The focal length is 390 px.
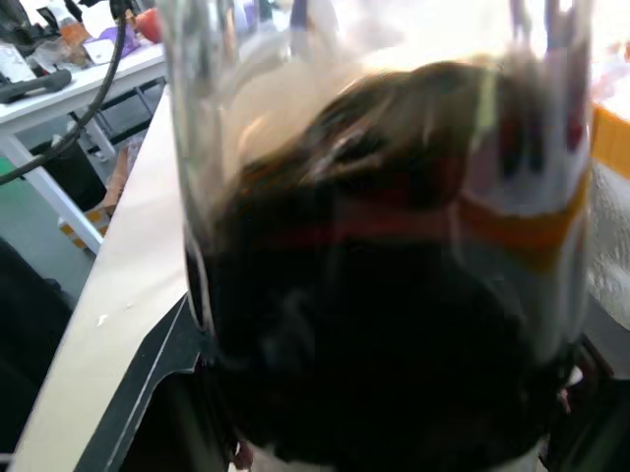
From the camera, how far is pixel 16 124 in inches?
37.34

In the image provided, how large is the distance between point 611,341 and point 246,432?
0.204ft

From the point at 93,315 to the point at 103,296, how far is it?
0.046ft

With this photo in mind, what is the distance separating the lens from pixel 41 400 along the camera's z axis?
19.5 cm

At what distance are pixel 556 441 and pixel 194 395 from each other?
6.1 centimetres

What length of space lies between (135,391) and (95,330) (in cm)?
19.0

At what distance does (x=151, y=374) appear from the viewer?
0.200 feet

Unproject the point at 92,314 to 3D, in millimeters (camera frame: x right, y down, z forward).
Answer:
(-132, 48, 233)

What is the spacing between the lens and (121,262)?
26.4cm

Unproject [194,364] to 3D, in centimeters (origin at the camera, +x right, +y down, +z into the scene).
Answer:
(-1.8, 2.0, 6.1)

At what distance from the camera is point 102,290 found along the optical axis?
24.7cm

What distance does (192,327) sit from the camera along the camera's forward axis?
6.7 centimetres

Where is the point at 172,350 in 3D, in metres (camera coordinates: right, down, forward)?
(-0.023, 0.019, 0.064)

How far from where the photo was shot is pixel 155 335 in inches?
2.67

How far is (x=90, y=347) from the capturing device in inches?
8.34

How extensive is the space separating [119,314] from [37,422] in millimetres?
63

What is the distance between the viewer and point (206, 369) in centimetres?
6.4
